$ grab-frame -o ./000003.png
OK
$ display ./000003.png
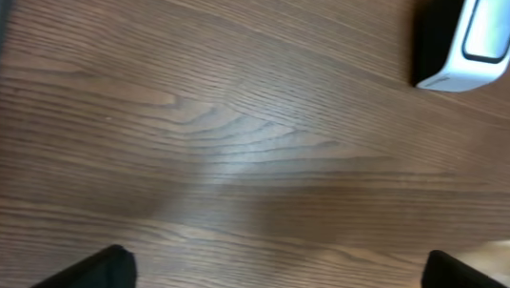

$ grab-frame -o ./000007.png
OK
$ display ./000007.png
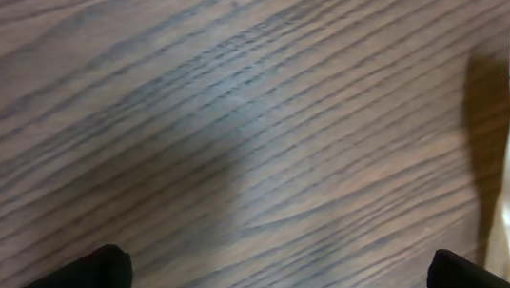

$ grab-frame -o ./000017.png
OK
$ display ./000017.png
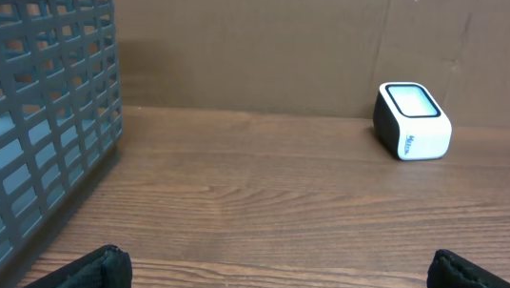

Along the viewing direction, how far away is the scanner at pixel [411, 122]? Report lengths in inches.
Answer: 17.8 in
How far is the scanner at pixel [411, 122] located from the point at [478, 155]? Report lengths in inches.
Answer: 6.0 in
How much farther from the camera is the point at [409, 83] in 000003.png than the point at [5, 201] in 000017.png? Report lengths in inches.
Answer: 5.7 in
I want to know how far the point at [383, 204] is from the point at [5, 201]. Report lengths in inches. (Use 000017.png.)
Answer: 14.8 in
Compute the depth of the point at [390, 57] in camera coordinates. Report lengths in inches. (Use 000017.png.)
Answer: 22.0 in
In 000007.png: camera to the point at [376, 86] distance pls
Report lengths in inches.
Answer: 6.5 in
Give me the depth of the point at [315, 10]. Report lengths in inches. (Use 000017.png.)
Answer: 21.4 in
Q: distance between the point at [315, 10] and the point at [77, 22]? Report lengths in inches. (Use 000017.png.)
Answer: 15.0 in
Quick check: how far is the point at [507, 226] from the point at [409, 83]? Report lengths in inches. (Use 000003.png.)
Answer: 10.9 in
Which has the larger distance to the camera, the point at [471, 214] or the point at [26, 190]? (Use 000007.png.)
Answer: the point at [471, 214]
